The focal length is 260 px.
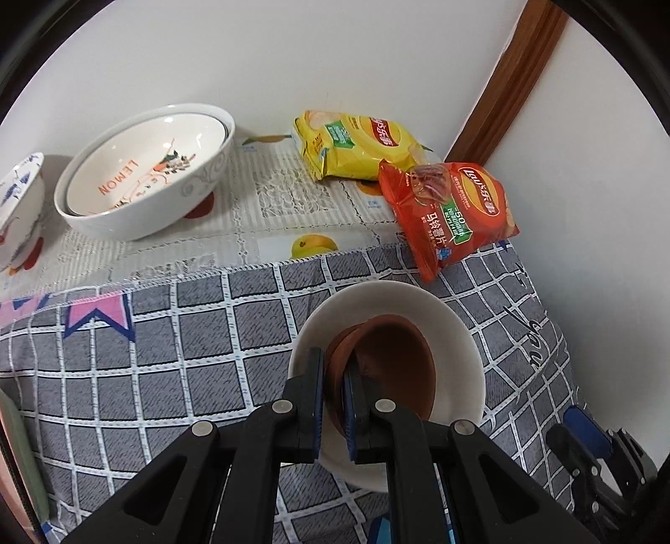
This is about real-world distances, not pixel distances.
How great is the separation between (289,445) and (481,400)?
0.413ft

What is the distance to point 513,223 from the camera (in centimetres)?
26.4

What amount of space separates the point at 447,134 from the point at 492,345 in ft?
1.357

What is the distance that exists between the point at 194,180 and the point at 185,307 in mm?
94

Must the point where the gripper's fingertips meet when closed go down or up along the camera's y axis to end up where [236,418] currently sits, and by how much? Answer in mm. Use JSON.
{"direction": "down", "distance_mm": 48}

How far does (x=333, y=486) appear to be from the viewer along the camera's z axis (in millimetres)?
134

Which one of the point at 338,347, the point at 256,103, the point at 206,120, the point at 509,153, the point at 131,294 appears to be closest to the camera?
the point at 338,347

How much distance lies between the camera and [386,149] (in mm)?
270

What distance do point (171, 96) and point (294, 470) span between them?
39.6 cm

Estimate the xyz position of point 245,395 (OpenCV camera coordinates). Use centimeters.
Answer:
(-5.7, 6.9, 15.5)

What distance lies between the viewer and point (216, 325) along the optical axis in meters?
0.170

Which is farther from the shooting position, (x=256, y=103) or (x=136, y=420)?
(x=256, y=103)

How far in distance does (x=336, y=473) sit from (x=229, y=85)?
0.383m

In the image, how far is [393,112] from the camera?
33.7 cm

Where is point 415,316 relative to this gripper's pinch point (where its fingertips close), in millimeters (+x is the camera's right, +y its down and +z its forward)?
(56, -18, 33)

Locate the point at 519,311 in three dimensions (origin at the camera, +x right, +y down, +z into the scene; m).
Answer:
(0.221, 0.023, 0.242)

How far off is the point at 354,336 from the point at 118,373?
173mm

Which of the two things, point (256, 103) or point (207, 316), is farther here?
point (256, 103)

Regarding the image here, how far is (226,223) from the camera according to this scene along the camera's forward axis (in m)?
0.219

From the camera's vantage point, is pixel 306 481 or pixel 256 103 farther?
pixel 256 103

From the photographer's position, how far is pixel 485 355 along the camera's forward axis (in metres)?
0.207

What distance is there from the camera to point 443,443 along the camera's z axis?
0.212 feet

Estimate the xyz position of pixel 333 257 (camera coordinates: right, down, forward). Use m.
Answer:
(0.002, -0.028, 0.214)

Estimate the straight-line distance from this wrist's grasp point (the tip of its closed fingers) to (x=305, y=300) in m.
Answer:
0.072

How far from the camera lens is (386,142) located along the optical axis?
27.4 cm

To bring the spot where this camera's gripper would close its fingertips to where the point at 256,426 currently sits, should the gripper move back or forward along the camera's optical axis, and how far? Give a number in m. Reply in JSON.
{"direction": "back", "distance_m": 0.063}

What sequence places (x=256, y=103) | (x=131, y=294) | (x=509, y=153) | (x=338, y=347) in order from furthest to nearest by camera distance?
(x=509, y=153) > (x=256, y=103) > (x=131, y=294) > (x=338, y=347)
